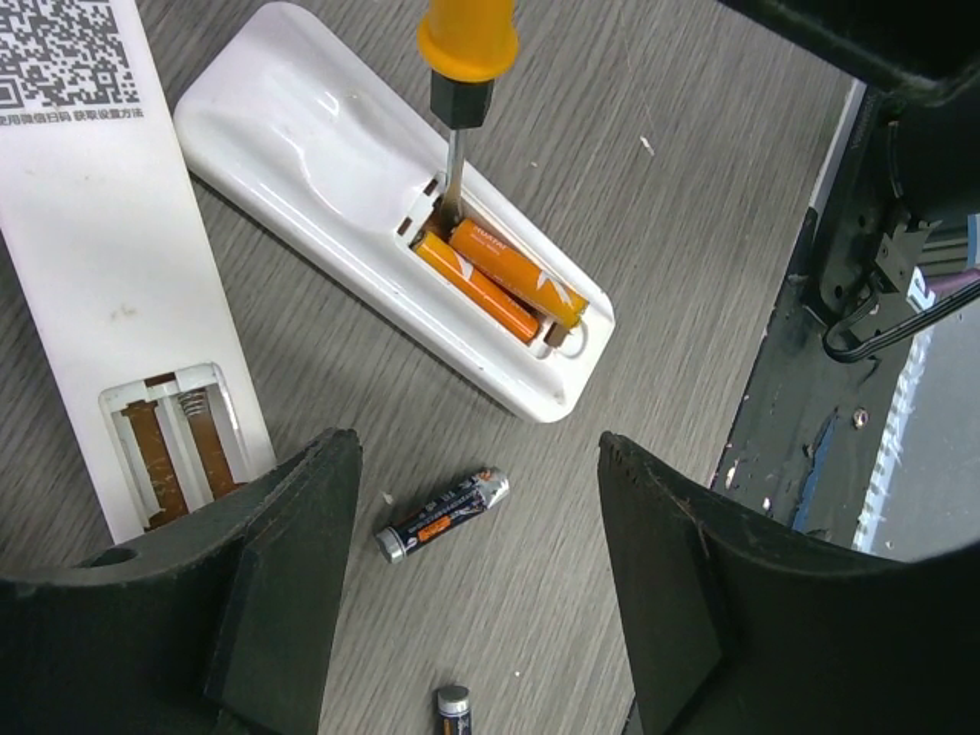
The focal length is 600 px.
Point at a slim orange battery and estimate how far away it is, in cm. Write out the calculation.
Pixel: (470, 241)
Endpoints: (455, 231), (579, 317)
Span in pixels = √((579 - 455)² + (317 - 231)²) = 151 px
True span ≈ 4.2 cm
Depth = focal length × true span / span in pixels = 600 × 4.2 / 151 = 16.7 cm
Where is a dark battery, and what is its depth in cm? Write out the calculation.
Pixel: (481, 490)
Endpoints: (382, 549), (506, 477)
Span in pixels = √((506 - 382)² + (549 - 477)²) = 143 px
True span ≈ 4.4 cm
Depth = focal length × true span / span in pixels = 600 × 4.4 / 143 = 18.5 cm
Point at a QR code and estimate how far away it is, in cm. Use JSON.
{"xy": [63, 54], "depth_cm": 11.5}
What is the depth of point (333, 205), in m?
0.146
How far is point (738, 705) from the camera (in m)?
0.073
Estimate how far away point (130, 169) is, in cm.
12.1
